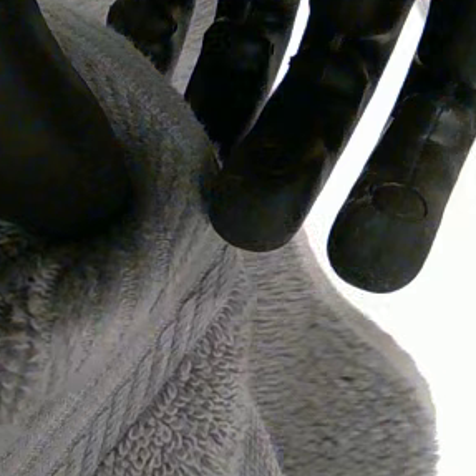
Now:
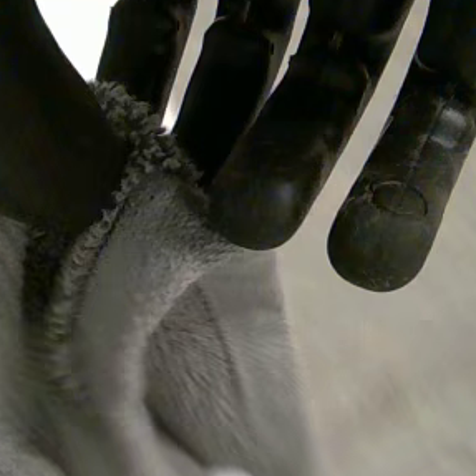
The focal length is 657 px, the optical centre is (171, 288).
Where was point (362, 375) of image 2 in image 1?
out of view
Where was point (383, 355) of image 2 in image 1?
out of view
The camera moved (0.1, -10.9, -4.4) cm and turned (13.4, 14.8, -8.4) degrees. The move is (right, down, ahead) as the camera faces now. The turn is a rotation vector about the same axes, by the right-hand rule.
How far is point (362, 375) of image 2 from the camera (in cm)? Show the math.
Match in image 1: out of view, so can't triangulate
Estimated depth ≈ 61.1 cm
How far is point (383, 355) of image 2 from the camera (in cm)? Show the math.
Match in image 1: out of view, so can't triangulate
Estimated depth ≈ 60.6 cm
